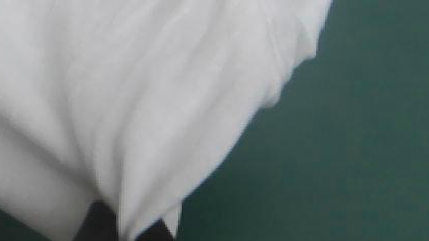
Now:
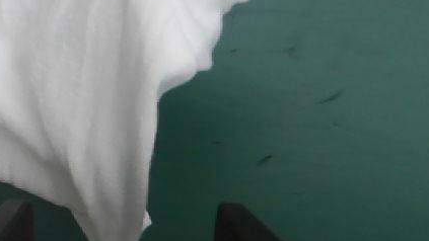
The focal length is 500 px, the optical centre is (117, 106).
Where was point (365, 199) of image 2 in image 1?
out of view
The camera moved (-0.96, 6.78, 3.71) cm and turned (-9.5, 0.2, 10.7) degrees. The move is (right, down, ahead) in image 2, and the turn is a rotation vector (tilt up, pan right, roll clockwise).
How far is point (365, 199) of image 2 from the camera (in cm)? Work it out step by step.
Same point in image 1: out of view, so can't triangulate
Depth ~ 18.2 cm
